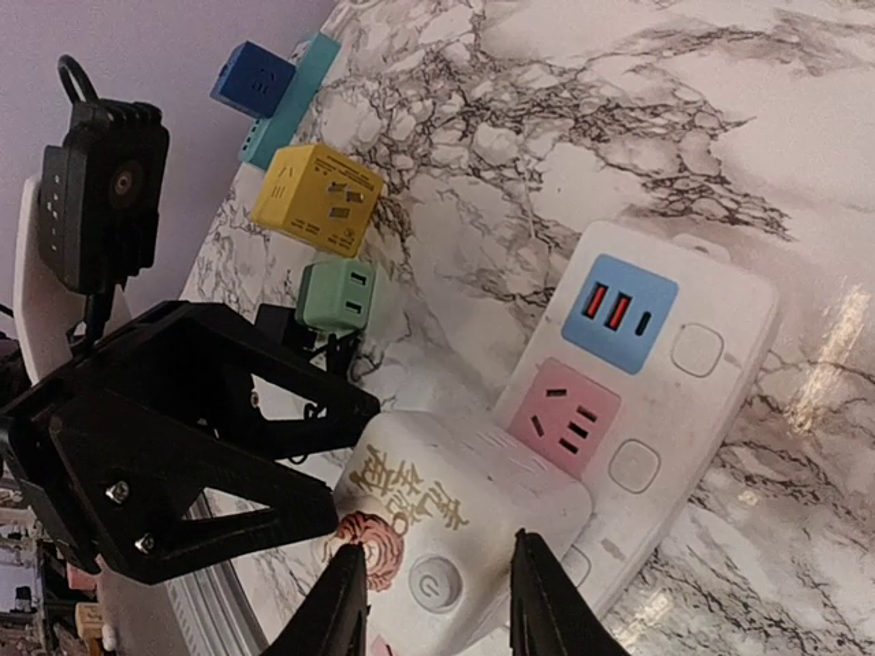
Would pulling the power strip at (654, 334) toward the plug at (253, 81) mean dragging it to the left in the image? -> yes
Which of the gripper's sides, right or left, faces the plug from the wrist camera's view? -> left
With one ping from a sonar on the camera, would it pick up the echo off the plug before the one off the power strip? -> no
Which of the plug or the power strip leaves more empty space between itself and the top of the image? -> the power strip
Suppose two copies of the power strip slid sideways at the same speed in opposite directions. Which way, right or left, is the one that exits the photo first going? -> right
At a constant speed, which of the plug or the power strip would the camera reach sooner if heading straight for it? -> the power strip
